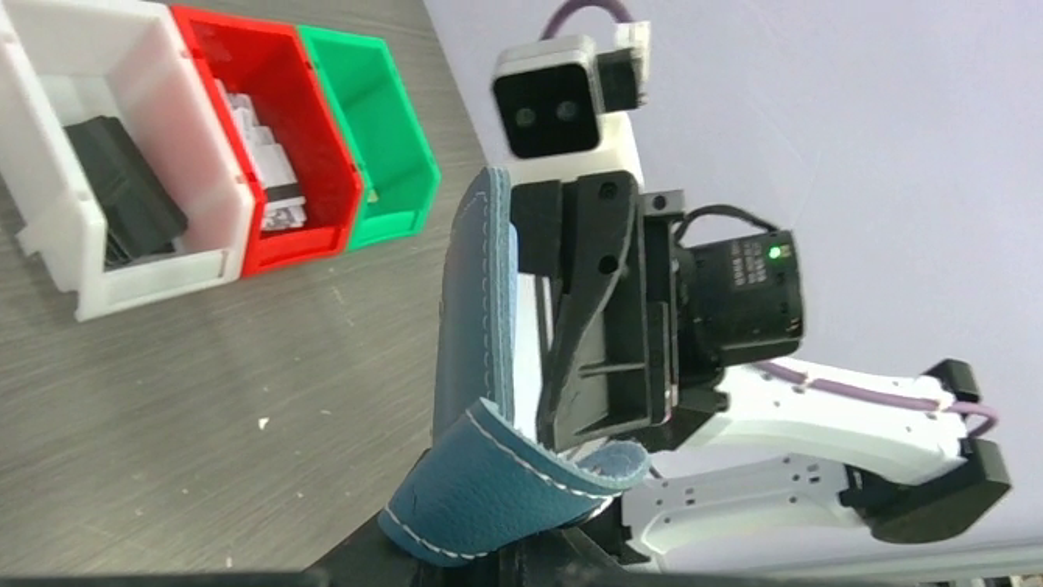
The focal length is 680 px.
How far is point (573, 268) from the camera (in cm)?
25.3
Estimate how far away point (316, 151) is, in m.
0.561
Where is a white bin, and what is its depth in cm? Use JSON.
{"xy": [64, 61], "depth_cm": 43.9}
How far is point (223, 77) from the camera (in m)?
0.549
